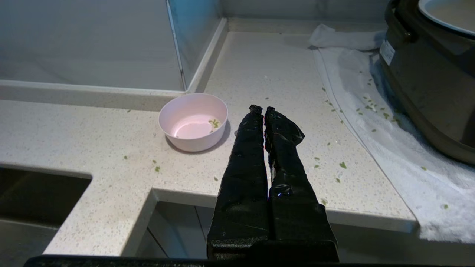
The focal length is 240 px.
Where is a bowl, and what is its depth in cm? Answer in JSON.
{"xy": [193, 114], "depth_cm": 46.2}
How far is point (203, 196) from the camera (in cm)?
35.9
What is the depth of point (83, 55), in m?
0.431
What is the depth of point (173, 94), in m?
0.457
